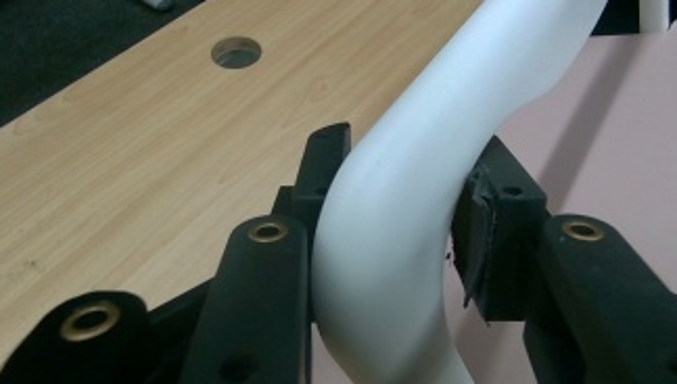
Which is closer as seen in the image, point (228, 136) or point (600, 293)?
point (600, 293)

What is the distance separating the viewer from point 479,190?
0.283 ft

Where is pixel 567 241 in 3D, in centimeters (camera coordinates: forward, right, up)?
(7.3, 3.8, -0.8)

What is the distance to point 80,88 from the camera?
42.4 centimetres

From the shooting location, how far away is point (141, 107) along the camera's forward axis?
41.4 centimetres

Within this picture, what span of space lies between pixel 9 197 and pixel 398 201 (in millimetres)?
378

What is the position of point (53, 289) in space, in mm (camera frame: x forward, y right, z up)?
(319, -190, -65)

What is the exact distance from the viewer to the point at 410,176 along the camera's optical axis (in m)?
0.084

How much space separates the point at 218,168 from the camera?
14.92 inches

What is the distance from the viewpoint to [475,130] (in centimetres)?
9.1

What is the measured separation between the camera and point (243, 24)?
48.4cm

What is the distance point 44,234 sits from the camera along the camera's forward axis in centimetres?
34.2

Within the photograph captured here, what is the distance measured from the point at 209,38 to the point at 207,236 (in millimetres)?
231

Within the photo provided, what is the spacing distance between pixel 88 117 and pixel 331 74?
21.9 centimetres

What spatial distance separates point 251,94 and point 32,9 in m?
1.493

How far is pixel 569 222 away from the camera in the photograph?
77 millimetres

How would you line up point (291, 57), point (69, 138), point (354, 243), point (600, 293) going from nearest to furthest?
point (600, 293), point (354, 243), point (69, 138), point (291, 57)

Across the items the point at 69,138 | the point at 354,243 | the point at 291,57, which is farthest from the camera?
the point at 291,57

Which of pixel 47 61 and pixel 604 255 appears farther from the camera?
pixel 47 61

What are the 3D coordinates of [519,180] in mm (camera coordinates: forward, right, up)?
(85, 35, 2)

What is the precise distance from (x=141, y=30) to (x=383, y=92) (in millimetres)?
1296

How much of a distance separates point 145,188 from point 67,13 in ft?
4.784

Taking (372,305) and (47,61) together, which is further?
(47,61)
